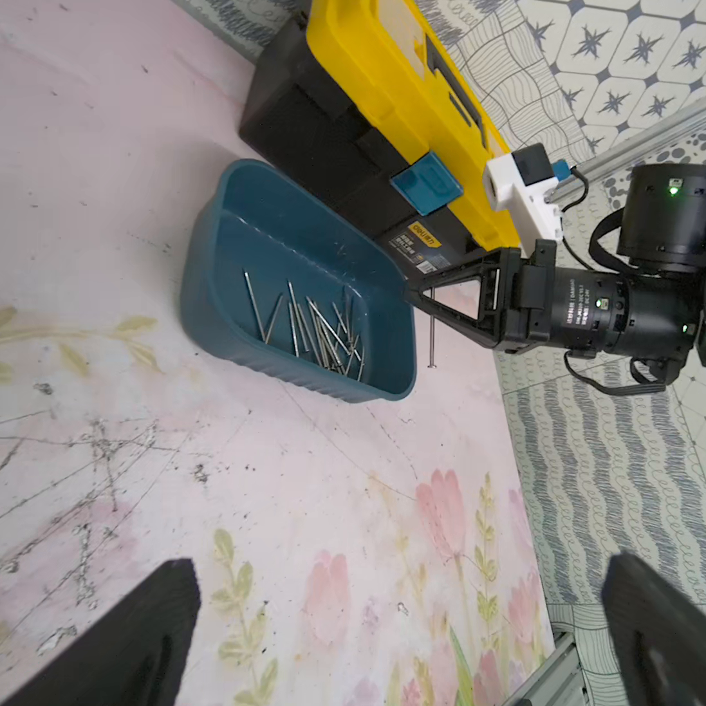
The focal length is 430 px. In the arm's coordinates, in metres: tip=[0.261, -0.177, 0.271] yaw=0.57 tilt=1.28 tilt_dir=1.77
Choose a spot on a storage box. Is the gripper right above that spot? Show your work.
Storage box: at (206, 297)
Where the gripper would land: (29, 637)
Gap right in the image ≈ 0.006 m
Gap up in the image ≈ 0.184 m
Image right, in the arm's axes = (cos(yaw), sin(yaw)) = (cos(0.57), sin(0.57)) = (0.842, 0.540)
Image up, in the arm's axes = (-sin(yaw), cos(yaw)) = (-0.540, 0.842)
Move = gap right × image right + gap up × image up = 0.006 × (0.842, 0.540) + 0.184 × (-0.540, 0.842) = (-0.094, 0.158) m
Target = tip + move = (0.261, -0.177) + (-0.094, 0.158) = (0.167, -0.019) m
Distance to move = √((-0.094)² + 0.158²) = 0.184 m
Lined up (within 0.02 m)? 0.184 ≥ 0.02, so no
